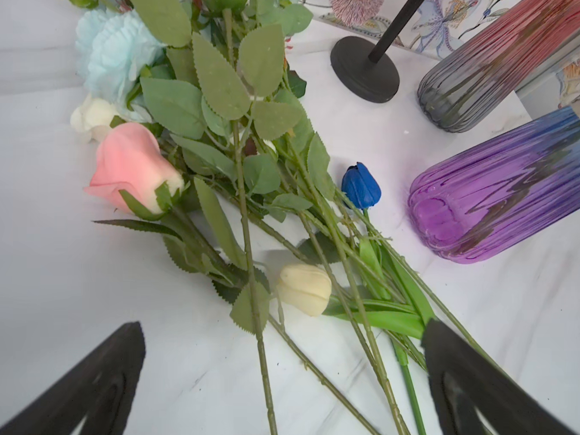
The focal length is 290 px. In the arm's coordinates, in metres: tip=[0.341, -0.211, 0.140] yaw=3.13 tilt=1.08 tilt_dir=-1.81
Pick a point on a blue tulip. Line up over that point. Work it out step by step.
Blue tulip: pixel (358, 184)
Where the gripper would land: (209, 357)
Gap right in the picture ≈ 0.118 m
Gap up in the picture ≈ 0.134 m
Picture right, in the arm's axes = (cos(yaw), sin(yaw)) = (cos(3.13), sin(3.13)) = (-1.000, 0.012)
Picture up, in the arm's axes = (-sin(yaw), cos(yaw)) = (-0.012, -1.000)
Move = gap right * picture right + gap up * picture up = 0.118 * (-1.000, 0.012) + 0.134 * (-0.012, -1.000) = (-0.120, -0.133) m
Target = tip + move = (0.341, -0.211) + (-0.120, -0.133) = (0.221, -0.344) m
Distance to move = sqrt((-0.120)^2 + (-0.133)^2) = 0.179 m
Lined up already (within 0.02 m)? 0.179 >= 0.02, so no
